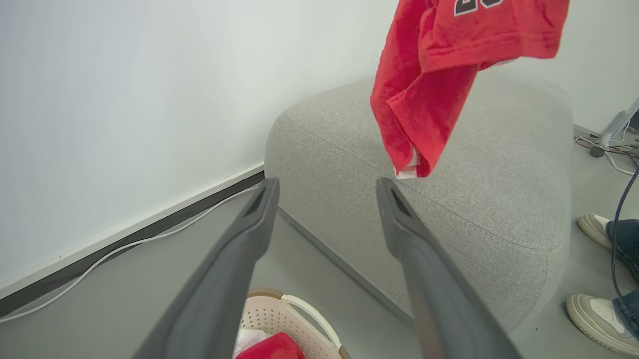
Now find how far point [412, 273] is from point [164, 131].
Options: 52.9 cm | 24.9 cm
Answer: 52.9 cm
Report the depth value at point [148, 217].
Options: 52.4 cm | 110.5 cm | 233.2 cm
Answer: 52.4 cm
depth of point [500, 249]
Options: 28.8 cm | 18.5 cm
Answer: 28.8 cm
